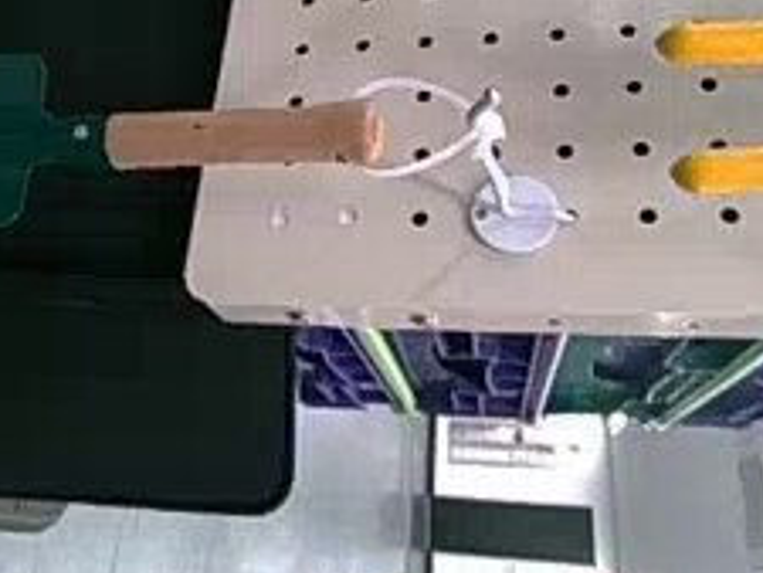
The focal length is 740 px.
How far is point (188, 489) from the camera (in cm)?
31.8
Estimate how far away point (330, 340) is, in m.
0.440
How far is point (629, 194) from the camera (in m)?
0.283
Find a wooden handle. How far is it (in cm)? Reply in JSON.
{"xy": [334, 133], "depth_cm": 21.7}
